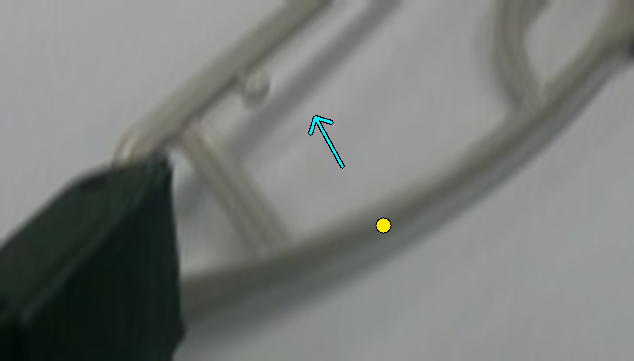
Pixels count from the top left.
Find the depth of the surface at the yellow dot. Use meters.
0.226
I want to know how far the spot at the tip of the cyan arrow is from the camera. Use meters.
0.266
